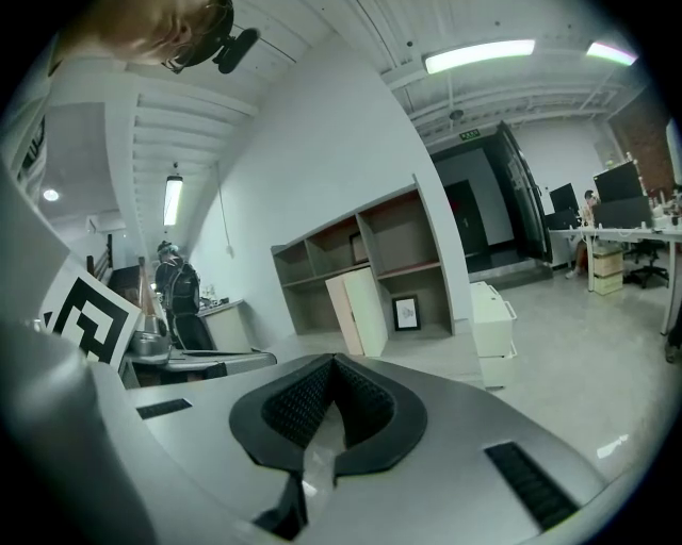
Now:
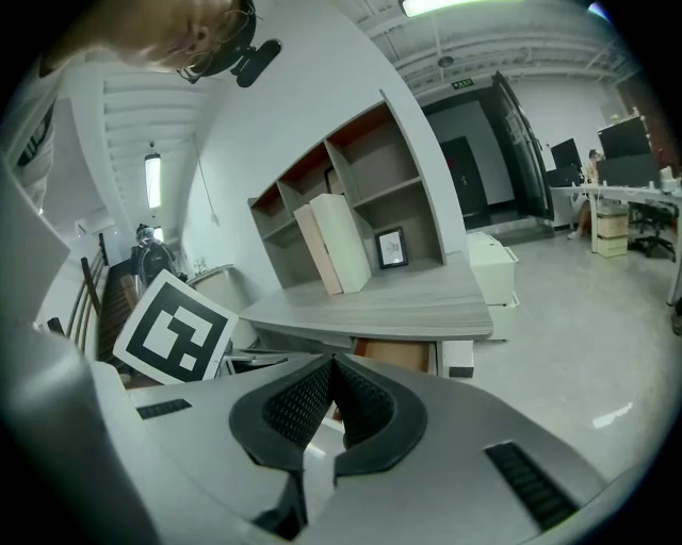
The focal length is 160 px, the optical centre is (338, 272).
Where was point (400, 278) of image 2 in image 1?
[414, 346]
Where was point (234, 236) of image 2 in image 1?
[249, 273]
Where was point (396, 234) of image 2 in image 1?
[412, 301]
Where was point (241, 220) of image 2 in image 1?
[258, 261]
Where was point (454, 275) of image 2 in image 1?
[461, 347]
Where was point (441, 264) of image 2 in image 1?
[450, 334]
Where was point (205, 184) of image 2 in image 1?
[223, 215]
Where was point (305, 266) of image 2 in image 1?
[321, 316]
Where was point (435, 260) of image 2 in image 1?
[444, 327]
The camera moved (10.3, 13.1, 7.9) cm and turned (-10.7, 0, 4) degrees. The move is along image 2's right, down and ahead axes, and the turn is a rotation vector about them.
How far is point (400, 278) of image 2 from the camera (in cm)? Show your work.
In image 1: (414, 346)
Lens distortion: too large to triangulate
Depth by eye: about 49.0 cm
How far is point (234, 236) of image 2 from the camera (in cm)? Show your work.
In image 1: (249, 273)
Lens distortion: too large to triangulate
Depth by eye: about 127.9 cm
